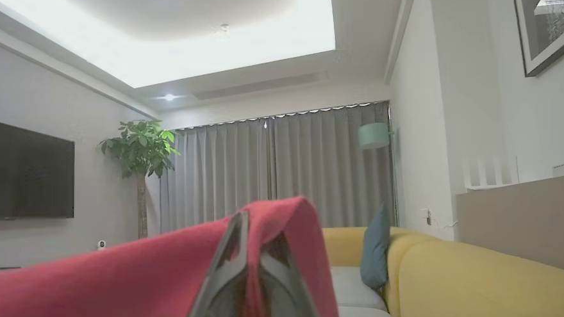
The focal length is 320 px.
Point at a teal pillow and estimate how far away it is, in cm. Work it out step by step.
Location: (377, 233)
Edge pixels: (373, 289), (377, 211)
Size in the image = sqrt((377 - 373)**2 + (289 - 211)**2) = 78 px
Real size ~ 47.3 cm
Distance = focal length * real size / size in the image = 320 * 47.3 / 78 = 194.1 cm
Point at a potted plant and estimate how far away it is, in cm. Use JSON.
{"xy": [140, 148], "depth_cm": 349.7}
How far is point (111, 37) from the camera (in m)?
2.919
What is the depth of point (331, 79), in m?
3.675
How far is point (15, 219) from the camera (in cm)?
241.6
